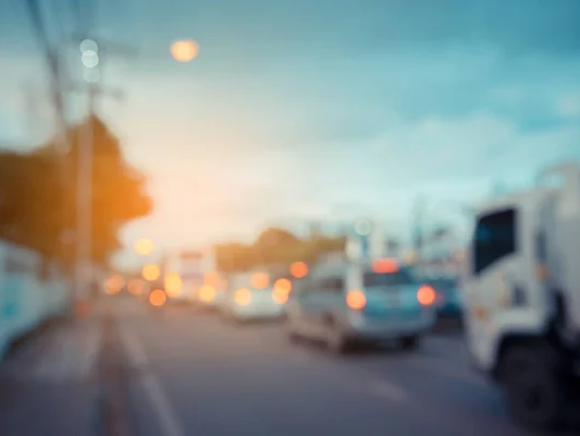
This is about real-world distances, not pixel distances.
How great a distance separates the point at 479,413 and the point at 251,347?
918cm

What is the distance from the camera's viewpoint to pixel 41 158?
3524cm

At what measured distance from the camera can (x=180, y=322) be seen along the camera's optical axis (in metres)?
27.3

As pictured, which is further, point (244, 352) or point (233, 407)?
point (244, 352)

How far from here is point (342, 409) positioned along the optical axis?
9068mm

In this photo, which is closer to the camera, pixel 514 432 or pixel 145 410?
pixel 514 432

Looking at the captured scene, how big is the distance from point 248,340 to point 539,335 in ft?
40.0

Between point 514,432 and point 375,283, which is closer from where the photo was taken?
point 514,432

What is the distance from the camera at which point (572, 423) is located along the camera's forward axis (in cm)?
731

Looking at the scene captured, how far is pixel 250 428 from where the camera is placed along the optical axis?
7.99 meters

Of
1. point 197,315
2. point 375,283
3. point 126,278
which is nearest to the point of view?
point 375,283

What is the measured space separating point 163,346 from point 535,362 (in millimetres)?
12251

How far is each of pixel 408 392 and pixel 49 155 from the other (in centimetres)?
2994

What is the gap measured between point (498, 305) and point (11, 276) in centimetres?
1486

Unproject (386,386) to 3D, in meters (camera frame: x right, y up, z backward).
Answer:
(1.47, -2.56, -10.79)

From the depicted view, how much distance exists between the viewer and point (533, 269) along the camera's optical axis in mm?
7526

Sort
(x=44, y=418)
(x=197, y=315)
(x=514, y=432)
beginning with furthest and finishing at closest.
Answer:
1. (x=197, y=315)
2. (x=44, y=418)
3. (x=514, y=432)

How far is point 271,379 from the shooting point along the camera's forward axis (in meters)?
11.8

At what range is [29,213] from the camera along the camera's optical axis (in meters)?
34.4

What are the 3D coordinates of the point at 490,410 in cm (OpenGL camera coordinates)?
(247, -237, -878)

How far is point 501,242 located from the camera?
27.3 ft

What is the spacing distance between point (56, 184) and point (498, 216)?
97.7 ft

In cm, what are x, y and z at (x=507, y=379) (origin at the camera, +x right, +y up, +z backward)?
(242, -180, -792)
